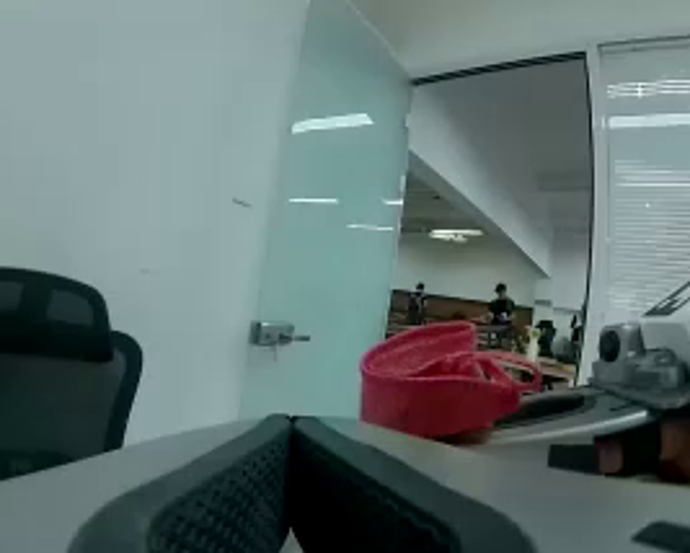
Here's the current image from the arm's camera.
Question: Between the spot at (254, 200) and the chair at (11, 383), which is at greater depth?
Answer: spot at (254, 200)

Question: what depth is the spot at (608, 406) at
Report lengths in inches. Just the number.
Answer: 6.9

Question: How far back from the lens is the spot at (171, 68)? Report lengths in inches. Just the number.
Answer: 37.8

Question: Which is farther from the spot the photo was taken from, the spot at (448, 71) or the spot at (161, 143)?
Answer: spot at (448, 71)

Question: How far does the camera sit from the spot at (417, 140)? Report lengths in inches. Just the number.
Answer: 97.1

